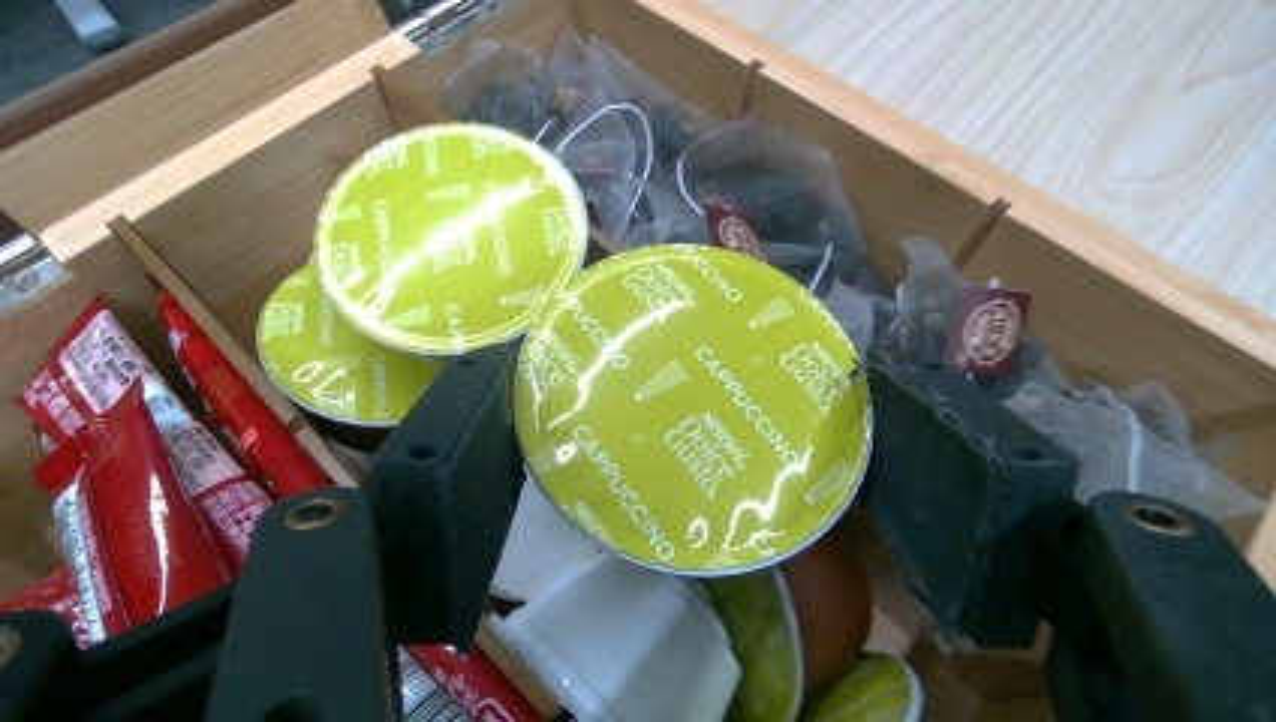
**Question:** narrower than 0.025 meters, the green cappuccino capsule at column 693, row 407?
**Answer:** no

**Question:** what is distance of the green cappuccino capsule at column 693, row 407 to the camera
Answer in m.
**Answer:** 0.086 meters

**Question:** How far is the red sachets at column 136, row 482 from the green cappuccino capsule at column 693, row 407? Answer in m.
**Answer:** 0.094 meters

**Question:** How far away from the viewer does the red sachets at column 136, row 482 sit? Answer in m.
**Answer:** 0.107 meters

